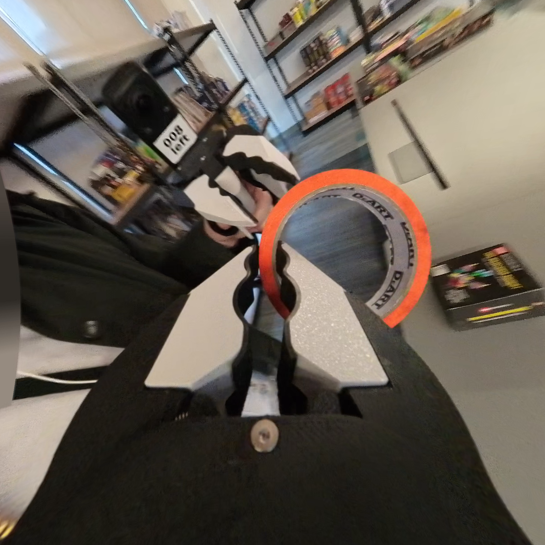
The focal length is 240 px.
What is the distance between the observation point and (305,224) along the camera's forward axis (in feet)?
7.716

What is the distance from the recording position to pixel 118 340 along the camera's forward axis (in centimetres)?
28.9

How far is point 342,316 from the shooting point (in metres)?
0.085

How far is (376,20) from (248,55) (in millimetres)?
1838

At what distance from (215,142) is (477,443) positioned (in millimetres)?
549

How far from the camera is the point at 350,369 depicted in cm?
6.8

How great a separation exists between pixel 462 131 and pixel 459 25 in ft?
3.480

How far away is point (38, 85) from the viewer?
41.16 inches

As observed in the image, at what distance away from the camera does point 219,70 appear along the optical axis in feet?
11.924

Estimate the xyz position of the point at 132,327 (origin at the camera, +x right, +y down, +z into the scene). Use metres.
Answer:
(-0.174, 0.068, 0.299)

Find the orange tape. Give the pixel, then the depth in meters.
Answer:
[345, 244], 1.889 meters

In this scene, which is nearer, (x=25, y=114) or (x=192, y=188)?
(x=192, y=188)

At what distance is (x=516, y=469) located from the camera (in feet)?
1.125

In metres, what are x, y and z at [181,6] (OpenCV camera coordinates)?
(-1.298, -3.794, 3.327)

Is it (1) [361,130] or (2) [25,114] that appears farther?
(1) [361,130]

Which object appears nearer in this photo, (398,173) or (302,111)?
(398,173)

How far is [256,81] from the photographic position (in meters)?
3.904

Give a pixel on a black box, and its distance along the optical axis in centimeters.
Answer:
(485, 286), 43.9 centimeters

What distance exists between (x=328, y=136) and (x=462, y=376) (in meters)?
3.668
